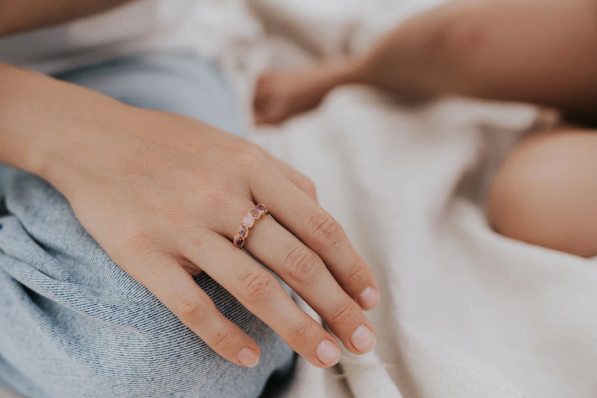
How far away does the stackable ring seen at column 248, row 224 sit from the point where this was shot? 26.4 centimeters
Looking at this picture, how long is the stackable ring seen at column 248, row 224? 1.9 centimeters
